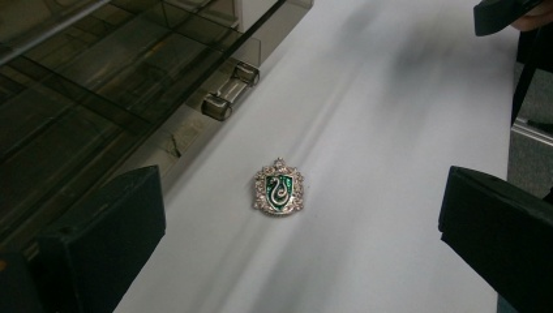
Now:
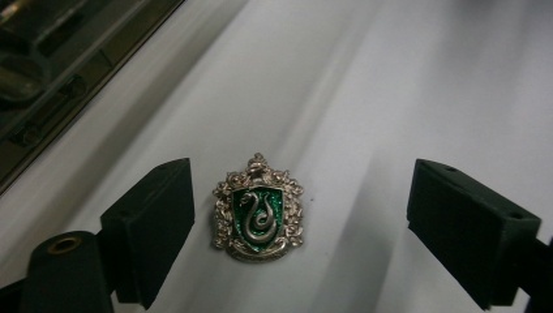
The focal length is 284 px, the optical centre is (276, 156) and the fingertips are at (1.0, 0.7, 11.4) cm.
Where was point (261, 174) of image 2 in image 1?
[281, 168]
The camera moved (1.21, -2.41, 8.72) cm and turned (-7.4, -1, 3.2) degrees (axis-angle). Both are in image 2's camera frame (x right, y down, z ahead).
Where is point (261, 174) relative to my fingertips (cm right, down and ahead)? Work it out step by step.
Match in image 1: (281, 168)
Lens distortion: small
Corrected for the turn = (281, 168) rotated by (7.4, 1, -3.2) degrees = (286, 131)
Parallax in y = 131 - 174 = -43 px
Pixels from centre = 131 - 156 = -25 px
Depth = (focal length * move down - pixels from centre * move ahead) / parallax = (284 * (-2.41) - (-25) * 8.72) / (-43) = (-684.44 - (-218)) / (-43) = -466.44 / (-43) = 10.8 cm
Right of the camera = (x - centre x) * depth / focal length = (261 - 276) * 10.8 / 284 = -0.6 cm
Down from the camera = (y - centre y) * depth / focal length = (174 - 156) * 10.8 / 284 = 0.7 cm
From the fingertips = (right, down, depth) - fingertips = (-0.6, 0.7, 10.8) - (1.0, 0.7, 11.4) = (-1.6, 0.0, -0.6) cm
Between the fingers? yes
